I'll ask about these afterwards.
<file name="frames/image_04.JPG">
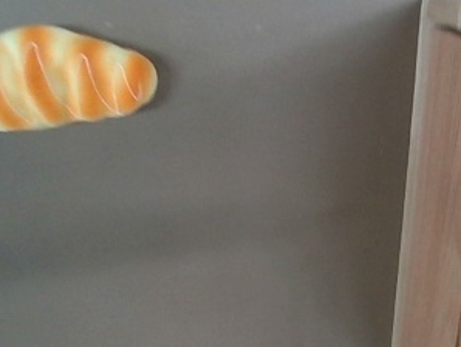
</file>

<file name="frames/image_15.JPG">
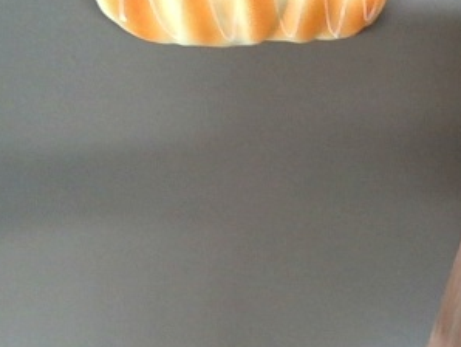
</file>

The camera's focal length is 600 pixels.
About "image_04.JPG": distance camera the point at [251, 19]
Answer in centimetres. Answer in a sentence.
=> The distance between the camera and the point at [251, 19] comes out to 42.0 cm.
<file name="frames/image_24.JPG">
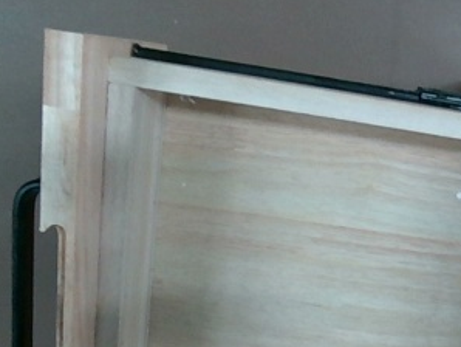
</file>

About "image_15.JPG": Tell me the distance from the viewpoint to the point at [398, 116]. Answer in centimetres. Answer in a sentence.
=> The point at [398, 116] sits 34.8 cm from the camera.
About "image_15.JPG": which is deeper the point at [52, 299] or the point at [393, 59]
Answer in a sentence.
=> Between the point at [52, 299] and the point at [393, 59], the more distant from the lens is the point at [52, 299].
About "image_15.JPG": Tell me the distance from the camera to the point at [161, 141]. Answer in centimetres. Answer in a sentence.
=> The point at [161, 141] lies at roughly 34.8 cm from the camera.
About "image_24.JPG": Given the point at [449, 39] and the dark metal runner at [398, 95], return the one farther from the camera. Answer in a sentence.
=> Of the pair the point at [449, 39] and the dark metal runner at [398, 95], the one farther out is the point at [449, 39].
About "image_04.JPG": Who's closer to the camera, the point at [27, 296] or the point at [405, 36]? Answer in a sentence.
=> Comparing how far the point at [27, 296] and the point at [405, 36] are from the camera, the nearer is the point at [405, 36].
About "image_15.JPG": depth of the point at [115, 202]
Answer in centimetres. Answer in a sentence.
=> Relative to the camera, the point at [115, 202] sits at a depth of 36.3 cm.
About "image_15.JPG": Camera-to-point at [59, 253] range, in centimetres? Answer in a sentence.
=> The image puts the point at [59, 253] at a depth of 37.7 cm.
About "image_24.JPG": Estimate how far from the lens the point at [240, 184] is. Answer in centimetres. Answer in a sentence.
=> The camera is separated from the point at [240, 184] by 38.3 cm.
